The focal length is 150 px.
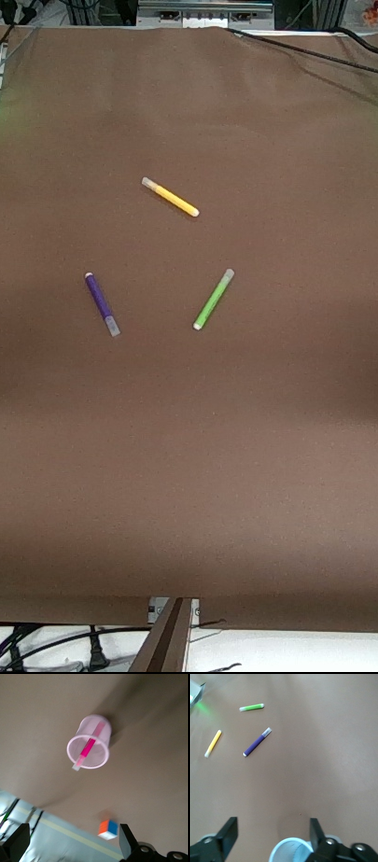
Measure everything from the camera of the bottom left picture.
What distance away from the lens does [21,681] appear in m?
0.329

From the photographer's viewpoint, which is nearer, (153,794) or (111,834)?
(153,794)

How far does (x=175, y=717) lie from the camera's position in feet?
1.098

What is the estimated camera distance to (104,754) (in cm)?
35.2

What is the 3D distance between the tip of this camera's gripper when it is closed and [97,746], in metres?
0.266

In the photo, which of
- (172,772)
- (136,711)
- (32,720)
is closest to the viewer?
(136,711)

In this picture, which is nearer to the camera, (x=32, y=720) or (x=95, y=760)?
(x=95, y=760)

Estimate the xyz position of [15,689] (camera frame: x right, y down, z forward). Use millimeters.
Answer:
(-184, -184, 343)

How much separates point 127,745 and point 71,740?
16.7 cm

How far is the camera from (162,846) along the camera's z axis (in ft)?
2.625

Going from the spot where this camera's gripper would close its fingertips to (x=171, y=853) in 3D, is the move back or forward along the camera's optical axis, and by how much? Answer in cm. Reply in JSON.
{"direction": "back", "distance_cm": 6.0}

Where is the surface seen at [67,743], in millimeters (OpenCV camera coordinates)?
(-77, -69, 432)

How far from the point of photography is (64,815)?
750 mm

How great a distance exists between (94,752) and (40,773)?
0.865ft

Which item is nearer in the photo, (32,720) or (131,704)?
(131,704)

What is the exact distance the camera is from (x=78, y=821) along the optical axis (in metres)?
0.771

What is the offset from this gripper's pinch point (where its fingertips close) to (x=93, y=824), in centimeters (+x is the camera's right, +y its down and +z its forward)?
(1.8, 22.5, 60.3)

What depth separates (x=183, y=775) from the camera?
1.458 feet

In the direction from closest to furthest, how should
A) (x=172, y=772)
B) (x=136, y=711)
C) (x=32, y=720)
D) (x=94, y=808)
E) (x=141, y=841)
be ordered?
(x=136, y=711)
(x=32, y=720)
(x=172, y=772)
(x=94, y=808)
(x=141, y=841)

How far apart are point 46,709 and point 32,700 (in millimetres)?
37

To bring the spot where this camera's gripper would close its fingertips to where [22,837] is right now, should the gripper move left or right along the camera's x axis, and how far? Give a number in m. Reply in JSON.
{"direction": "left", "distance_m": 0.042}

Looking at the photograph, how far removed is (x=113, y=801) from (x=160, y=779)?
199 millimetres

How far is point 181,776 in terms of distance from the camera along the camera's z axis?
0.447 meters

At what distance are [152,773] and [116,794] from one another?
0.160 meters

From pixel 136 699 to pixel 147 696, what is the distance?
2.1cm

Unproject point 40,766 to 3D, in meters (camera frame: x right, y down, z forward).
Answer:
(-0.186, -0.005, 0.520)

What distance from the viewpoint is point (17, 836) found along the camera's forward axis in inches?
4.70
